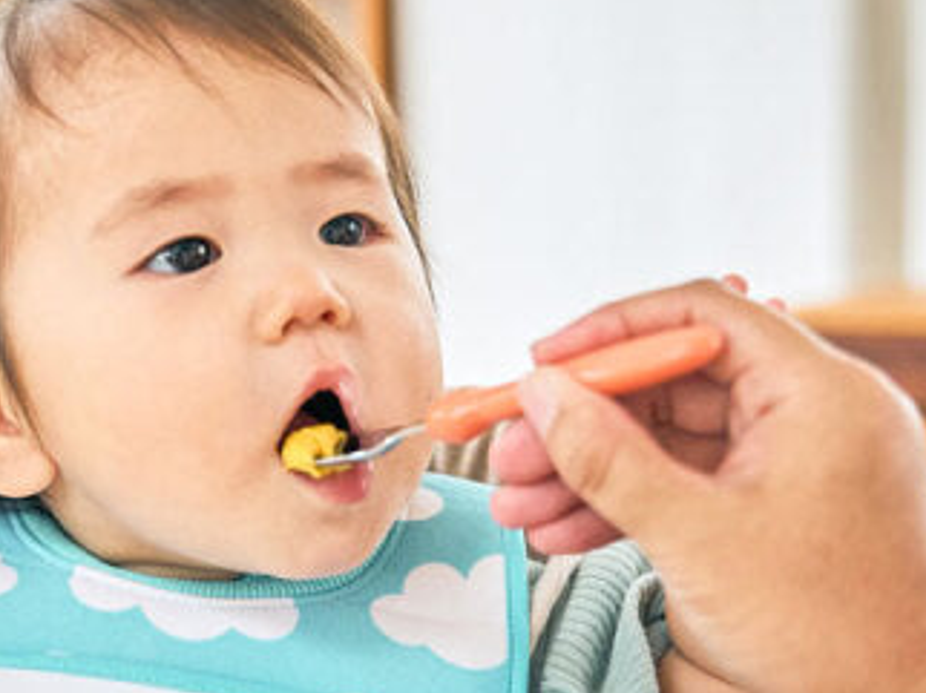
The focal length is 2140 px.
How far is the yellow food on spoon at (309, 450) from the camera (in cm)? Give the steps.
Opposite edges: (279, 449), (345, 449)
Physical span across the view ≈ 2.7 cm
Span in pixels = 345 - 279 = 66 px
Distance from the camera = focal length × physical span / span in pixels = 2140 × 2.7 / 66 = 87.5 cm
